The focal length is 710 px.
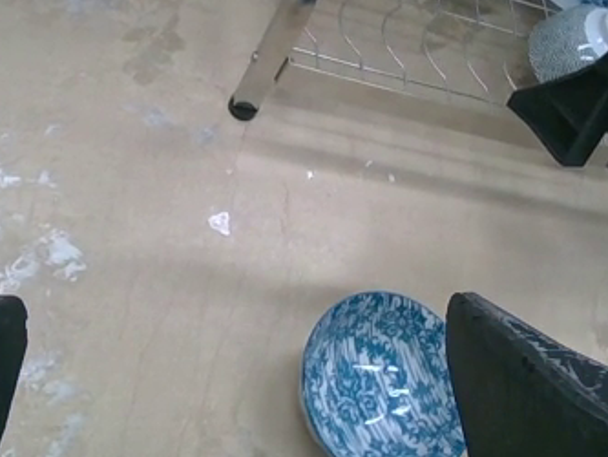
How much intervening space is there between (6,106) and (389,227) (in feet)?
0.968

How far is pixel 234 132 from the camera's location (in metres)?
0.537

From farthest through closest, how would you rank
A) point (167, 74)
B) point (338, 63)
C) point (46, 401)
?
point (338, 63)
point (167, 74)
point (46, 401)

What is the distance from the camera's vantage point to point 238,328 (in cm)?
48.1

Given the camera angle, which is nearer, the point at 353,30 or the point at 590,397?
the point at 590,397

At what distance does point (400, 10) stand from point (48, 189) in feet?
1.201

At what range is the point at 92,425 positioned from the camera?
0.424 metres

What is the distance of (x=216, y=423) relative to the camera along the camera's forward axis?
0.452 metres

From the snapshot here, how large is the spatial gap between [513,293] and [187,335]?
0.880 ft

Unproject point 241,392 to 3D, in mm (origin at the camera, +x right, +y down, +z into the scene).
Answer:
(-41, 105, 466)

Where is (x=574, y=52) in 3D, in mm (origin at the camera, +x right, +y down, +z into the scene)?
(223, -146, 588)

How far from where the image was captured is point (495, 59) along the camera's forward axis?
26.51 inches

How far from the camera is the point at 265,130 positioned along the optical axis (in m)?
0.549

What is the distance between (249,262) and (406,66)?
0.246m

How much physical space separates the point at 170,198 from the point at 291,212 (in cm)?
9.0

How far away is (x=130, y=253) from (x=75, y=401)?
101mm

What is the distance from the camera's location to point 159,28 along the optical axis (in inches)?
21.55

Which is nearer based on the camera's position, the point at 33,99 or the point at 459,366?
the point at 459,366

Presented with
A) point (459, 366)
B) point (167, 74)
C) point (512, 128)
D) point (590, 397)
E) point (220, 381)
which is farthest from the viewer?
point (512, 128)

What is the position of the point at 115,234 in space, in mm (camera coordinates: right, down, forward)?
(-126, 4, 473)

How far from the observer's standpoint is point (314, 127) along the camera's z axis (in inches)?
22.30

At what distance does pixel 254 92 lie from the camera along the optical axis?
0.527m

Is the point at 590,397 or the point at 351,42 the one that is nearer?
the point at 590,397
